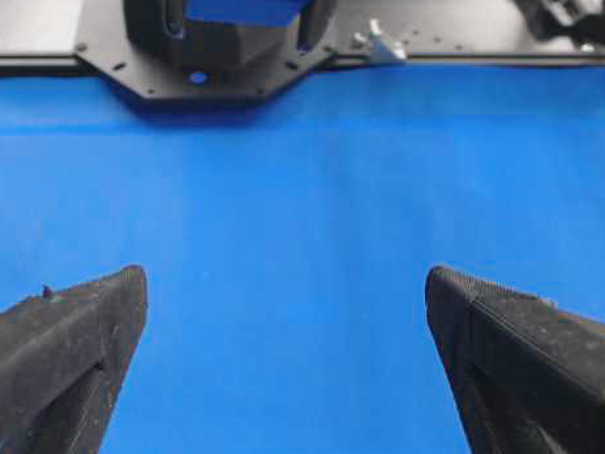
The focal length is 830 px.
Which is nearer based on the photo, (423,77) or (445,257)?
(445,257)

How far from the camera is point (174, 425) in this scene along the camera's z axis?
0.427 meters

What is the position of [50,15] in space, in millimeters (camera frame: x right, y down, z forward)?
(-207, -174, 680)

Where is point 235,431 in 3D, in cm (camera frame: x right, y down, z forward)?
(-3.5, 10.6, 42.7)

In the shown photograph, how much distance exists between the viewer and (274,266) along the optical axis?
505 millimetres

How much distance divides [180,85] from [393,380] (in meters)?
0.261

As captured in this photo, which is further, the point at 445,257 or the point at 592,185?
the point at 592,185

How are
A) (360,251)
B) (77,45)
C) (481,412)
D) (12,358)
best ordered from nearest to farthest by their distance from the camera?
(12,358) < (481,412) < (360,251) < (77,45)

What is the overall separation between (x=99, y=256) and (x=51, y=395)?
15.53 inches

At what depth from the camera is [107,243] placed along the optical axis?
1.674 ft

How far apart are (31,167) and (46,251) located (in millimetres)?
77

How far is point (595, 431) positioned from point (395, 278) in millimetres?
415

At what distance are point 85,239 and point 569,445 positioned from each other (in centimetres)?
44.6

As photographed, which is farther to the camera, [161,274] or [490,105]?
[490,105]

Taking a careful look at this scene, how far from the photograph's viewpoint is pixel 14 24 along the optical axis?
26.32 inches

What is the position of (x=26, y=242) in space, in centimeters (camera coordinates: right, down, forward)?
(-17.0, 0.9, 50.8)

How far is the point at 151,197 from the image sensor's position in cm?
53.9

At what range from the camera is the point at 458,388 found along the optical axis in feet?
0.480

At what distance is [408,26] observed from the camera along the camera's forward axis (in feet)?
2.266

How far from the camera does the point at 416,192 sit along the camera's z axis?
0.557 metres

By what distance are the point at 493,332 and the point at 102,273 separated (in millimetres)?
399

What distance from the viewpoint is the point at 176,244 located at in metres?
0.512

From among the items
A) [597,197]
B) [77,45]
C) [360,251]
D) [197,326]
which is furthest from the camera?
[77,45]
